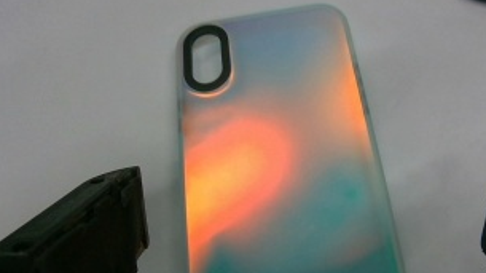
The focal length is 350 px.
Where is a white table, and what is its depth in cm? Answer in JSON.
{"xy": [40, 74], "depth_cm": 15.7}
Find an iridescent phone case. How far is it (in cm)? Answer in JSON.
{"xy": [295, 209], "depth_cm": 12.4}
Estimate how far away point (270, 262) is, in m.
0.119
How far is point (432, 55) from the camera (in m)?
0.149
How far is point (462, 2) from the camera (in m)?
0.156
